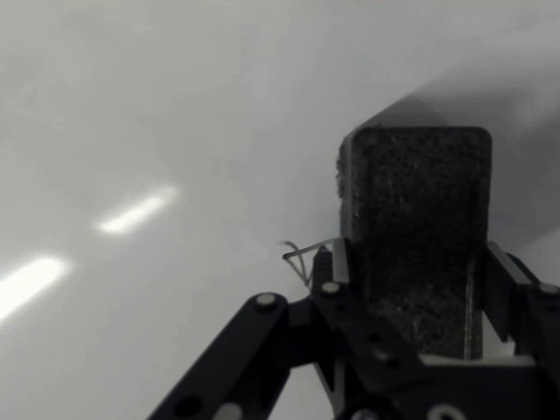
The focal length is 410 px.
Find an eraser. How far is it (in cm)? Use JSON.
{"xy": [421, 184], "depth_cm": 14.8}
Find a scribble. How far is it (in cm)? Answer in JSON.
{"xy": [299, 254], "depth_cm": 20.2}
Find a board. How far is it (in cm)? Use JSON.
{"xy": [192, 118], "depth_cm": 18.6}
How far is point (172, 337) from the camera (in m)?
0.214
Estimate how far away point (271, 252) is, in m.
0.202
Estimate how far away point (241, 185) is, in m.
0.194
